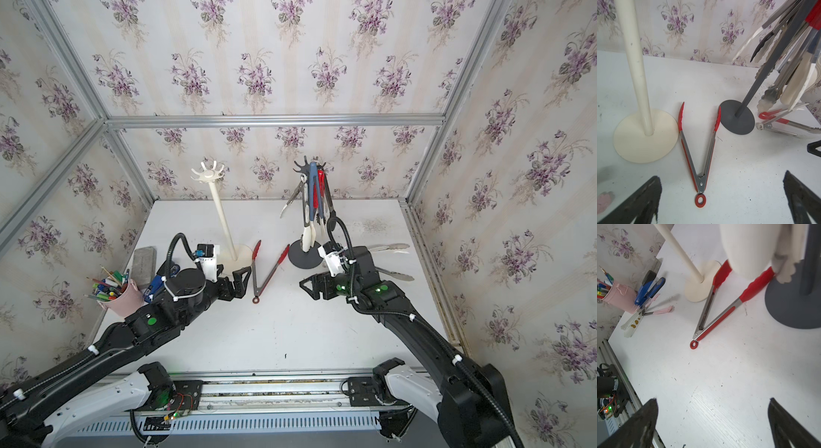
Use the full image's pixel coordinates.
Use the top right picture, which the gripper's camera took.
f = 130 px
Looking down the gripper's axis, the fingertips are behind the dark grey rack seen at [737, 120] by 0.31 meters.
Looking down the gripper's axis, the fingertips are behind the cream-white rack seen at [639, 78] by 0.13 meters.
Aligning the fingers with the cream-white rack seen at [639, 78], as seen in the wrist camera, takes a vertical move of 0.04 meters up.
